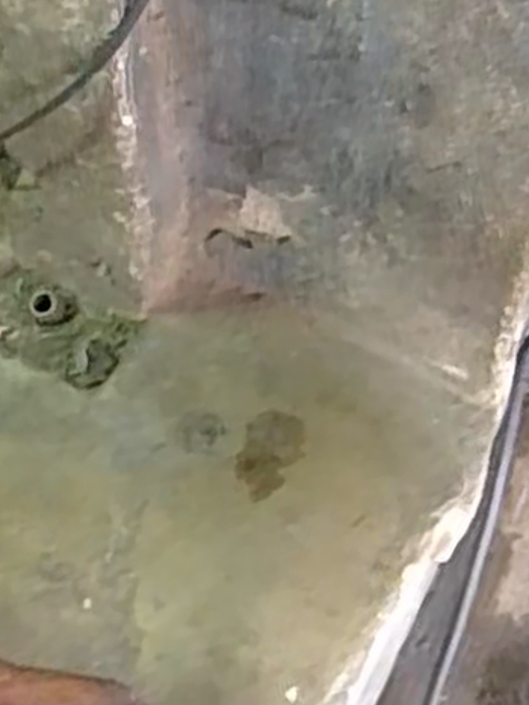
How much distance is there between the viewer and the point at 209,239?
0.555 meters

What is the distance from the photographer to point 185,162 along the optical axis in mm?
504

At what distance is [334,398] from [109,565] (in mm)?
138

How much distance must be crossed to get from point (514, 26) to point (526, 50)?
0.036 ft

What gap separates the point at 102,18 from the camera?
1.320 feet

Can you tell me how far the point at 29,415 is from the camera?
1.761 feet

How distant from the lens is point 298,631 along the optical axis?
1.562 feet

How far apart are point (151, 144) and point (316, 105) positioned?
8.5cm

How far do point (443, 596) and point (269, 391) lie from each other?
267 millimetres

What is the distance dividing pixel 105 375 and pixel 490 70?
27.3 cm

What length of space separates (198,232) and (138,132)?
0.107m

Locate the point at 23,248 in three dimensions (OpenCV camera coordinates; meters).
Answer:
(-0.139, -0.061, 0.586)

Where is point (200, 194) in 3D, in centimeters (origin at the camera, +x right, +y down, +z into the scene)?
(-3.4, -8.3, 52.4)

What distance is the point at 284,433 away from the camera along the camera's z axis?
1.737ft

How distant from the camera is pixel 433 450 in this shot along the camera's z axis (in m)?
0.527

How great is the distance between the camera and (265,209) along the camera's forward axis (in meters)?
0.511

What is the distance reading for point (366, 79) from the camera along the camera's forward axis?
40.9 cm

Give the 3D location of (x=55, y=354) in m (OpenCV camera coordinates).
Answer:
(-0.115, -0.001, 0.571)
